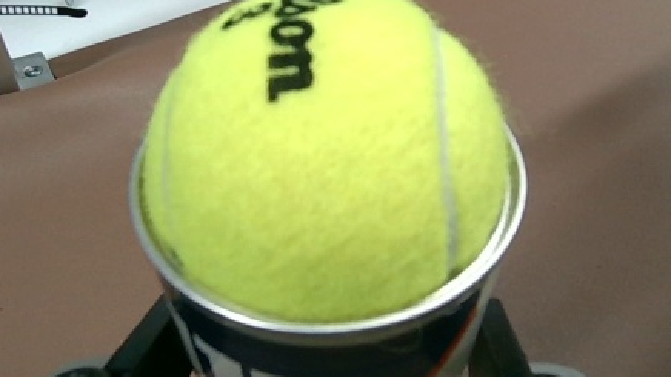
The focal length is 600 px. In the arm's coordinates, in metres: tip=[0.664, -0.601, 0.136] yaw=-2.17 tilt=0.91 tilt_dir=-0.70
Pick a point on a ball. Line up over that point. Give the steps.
Ball: at (323, 177)
Where the gripper would land: (330, 344)
Offset right in the picture ≈ -0.007 m
Offset up in the picture ≈ -0.018 m (measured parallel to the ground, though from here the point appears above the landing spot)
Picture right, in the arm's axes = (cos(yaw), sin(yaw)) = (cos(-2.17), sin(-2.17)) = (-0.564, -0.826)
Picture up, in the arm's axes = (-sin(yaw), cos(yaw)) = (0.826, -0.564)
Move = offset right × picture right + offset up × picture up = -0.007 × (-0.564, -0.826) + (-0.018) × (0.826, -0.564) = (-0.011, 0.016) m
Goal = tip + move = (0.664, -0.601) + (-0.011, 0.016) = (0.653, -0.585) m
Length of the move = √((-0.011)² + 0.016²) = 0.019 m
Lined up to begin with (within 0.02 m)? 0.019 < 0.02, so yes
